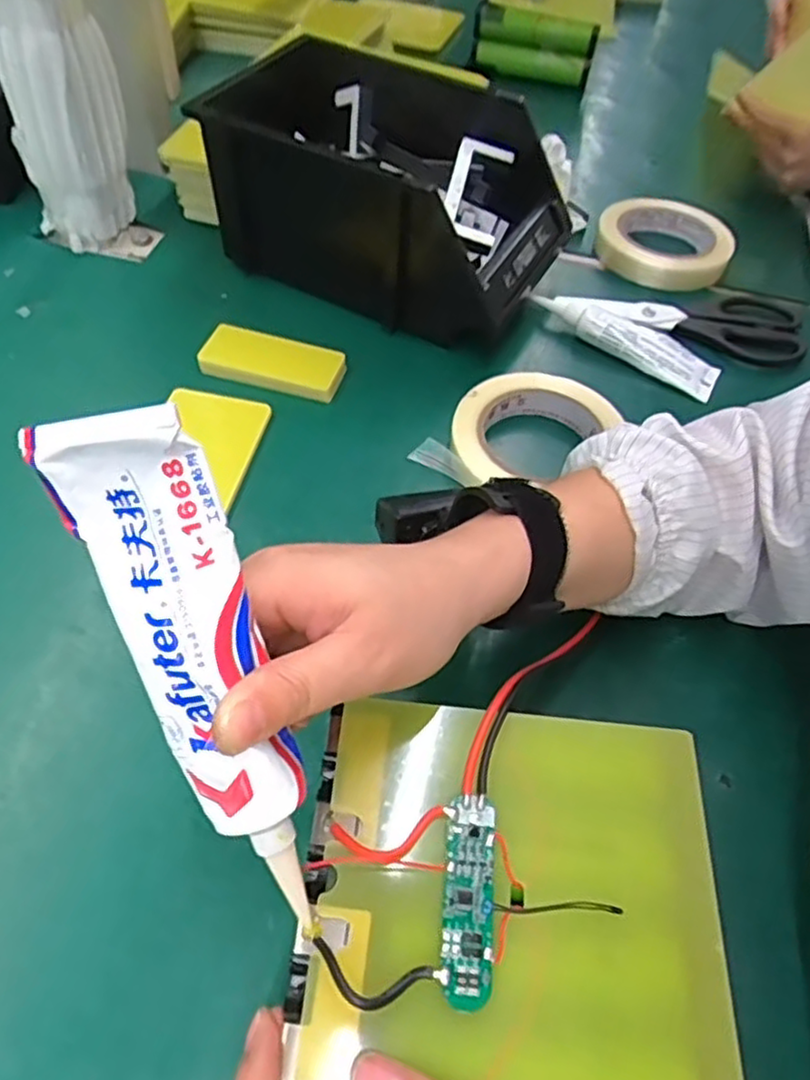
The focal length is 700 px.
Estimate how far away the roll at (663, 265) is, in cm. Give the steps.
Edges: (596, 228), (733, 256)
Actual span ≈ 12.1 cm
Span in the image = √((733 − 596)² + (256 − 228)²) = 140 px
Depth = focal length × actual span ÷ span in the image = 700 × 12.1 ÷ 140 = 60.5 cm
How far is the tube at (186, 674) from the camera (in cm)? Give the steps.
Edges: (58, 421), (314, 931)
Actual span ≈ 17.2 cm
Span in the image = √((314 − 58)² + (931 − 421)²) = 571 px
Depth = focal length × actual span ÷ span in the image = 700 × 17.2 ÷ 571 = 21.1 cm
